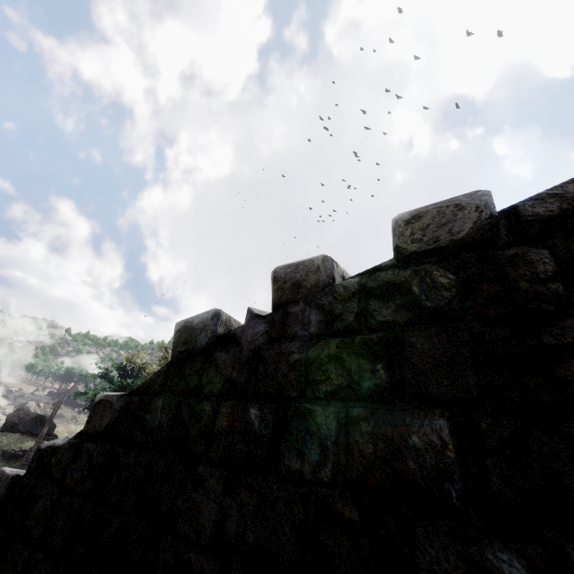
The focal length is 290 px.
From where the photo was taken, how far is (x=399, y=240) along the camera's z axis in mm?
2250

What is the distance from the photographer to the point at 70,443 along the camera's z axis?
3.37 metres

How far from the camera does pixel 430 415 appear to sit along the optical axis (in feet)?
5.25

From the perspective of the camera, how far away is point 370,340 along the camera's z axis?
6.60 feet

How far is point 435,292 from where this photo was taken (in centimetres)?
193

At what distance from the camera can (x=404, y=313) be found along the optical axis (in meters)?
1.97

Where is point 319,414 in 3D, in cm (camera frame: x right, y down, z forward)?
(21, 84, 195)

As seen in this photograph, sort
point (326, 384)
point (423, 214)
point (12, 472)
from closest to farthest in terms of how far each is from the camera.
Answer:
point (326, 384)
point (423, 214)
point (12, 472)

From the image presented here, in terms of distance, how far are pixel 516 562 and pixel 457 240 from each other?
5.36ft

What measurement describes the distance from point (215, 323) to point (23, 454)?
3173 centimetres

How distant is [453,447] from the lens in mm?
1481

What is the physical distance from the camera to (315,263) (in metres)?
2.57

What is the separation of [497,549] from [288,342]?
62.2 inches

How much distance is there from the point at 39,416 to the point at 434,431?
52471mm

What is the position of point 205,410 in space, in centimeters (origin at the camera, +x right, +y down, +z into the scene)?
(-71, 106, 253)

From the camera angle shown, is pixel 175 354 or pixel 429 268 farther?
pixel 175 354

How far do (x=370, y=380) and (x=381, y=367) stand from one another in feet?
0.37

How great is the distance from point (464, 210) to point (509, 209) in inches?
9.9

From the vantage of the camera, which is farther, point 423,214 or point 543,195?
point 423,214

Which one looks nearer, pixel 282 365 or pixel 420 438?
pixel 420 438

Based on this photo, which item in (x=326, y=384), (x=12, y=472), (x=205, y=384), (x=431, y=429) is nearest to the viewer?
(x=431, y=429)

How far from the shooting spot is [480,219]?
1.96m

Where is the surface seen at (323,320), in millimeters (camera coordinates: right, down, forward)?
(287, 261, 2312)
